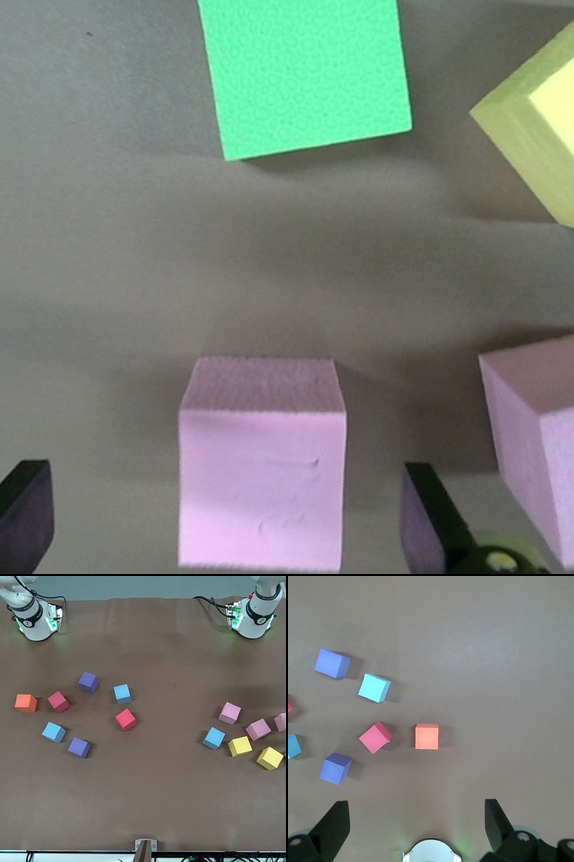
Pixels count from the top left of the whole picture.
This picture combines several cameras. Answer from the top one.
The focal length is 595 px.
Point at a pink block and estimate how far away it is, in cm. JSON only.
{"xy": [262, 465], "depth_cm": 21.0}
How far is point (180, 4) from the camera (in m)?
0.237
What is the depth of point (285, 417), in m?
0.207
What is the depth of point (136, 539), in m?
0.282
